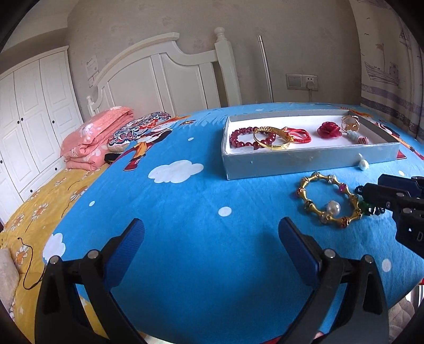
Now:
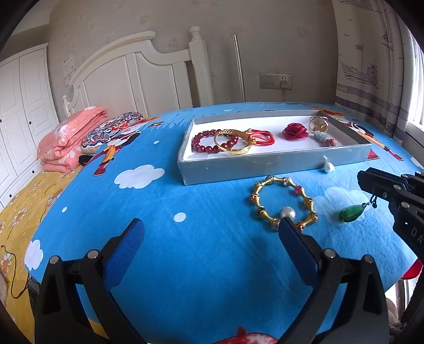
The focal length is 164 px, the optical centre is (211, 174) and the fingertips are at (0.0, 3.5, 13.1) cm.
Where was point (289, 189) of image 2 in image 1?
[334, 187]
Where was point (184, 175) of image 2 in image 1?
[227, 169]
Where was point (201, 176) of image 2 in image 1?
[244, 170]
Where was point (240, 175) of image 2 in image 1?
[282, 170]
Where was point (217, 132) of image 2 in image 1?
[254, 129]
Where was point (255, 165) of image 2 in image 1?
[297, 160]
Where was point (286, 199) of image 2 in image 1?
[331, 196]
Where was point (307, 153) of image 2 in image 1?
[344, 150]
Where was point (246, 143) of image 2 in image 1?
[284, 140]
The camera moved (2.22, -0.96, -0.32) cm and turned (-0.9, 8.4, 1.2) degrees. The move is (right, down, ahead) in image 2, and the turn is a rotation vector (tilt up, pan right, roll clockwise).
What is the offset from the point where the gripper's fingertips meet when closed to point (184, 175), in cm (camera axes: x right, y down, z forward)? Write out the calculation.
Same point in image 1: (227, 169)
Lens distortion: small
With the camera's turn undone = (227, 169) rotated by (0.9, -8.4, -1.2) degrees = (203, 166)
Shift in x = 203 - 184 = 19 px
Pixels from centre = 203 - 211 = -8 px
Depth = (focal length * move right - pixels from centre * move ahead) / shift = (164 * 2.22 - (-8) * (-0.32)) / 19 = (364.08 - 2.56) / 19 = 361.52 / 19 = 19.0 cm
Right of the camera = (x - centre x) * depth / focal length = (184 - 211) * 19.0 / 164 = -3.1 cm
Down from the camera = (y - centre y) * depth / focal length = (175 - 174) * 19.0 / 164 = 0.1 cm
Offset = (right, down, depth) - fingertips = (-3.1, 0.1, 19.0) - (0.0, 3.5, 13.1) = (-3.1, -3.4, 5.9) cm
Between the fingers? no
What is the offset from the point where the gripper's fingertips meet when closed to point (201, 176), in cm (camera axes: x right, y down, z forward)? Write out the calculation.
Same point in image 1: (244, 170)
Lens distortion: too large to triangulate
Depth by eye: about 18.7 cm
Right of the camera = (x - centre x) * depth / focal length = (201 - 211) * 18.7 / 164 = -1.1 cm
Down from the camera = (y - centre y) * depth / focal length = (176 - 174) * 18.7 / 164 = 0.2 cm
Offset = (right, down, depth) - fingertips = (-1.1, 0.2, 18.7) - (0.0, 3.5, 13.1) = (-1.1, -3.3, 5.6) cm
Between the fingers? no
